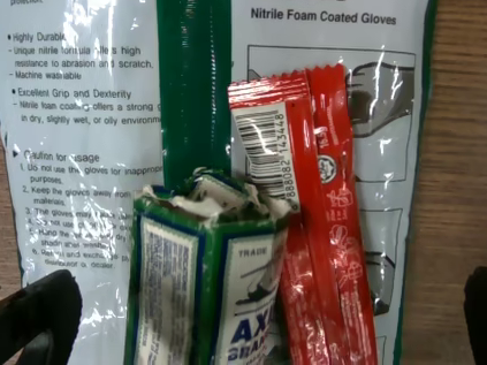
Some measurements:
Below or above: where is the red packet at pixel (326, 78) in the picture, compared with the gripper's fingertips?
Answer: The red packet at pixel (326, 78) appears above the gripper's fingertips in the picture.
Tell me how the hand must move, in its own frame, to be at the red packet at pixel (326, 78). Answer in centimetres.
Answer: Move 1.6 cm right, 4.6 cm up and 3.6 cm forward.
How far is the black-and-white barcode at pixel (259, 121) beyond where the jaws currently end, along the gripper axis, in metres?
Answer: 0.030 m from the fingertips.
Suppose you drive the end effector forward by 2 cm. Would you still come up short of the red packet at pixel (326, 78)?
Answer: Yes.
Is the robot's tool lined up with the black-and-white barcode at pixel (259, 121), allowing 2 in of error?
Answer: Yes.
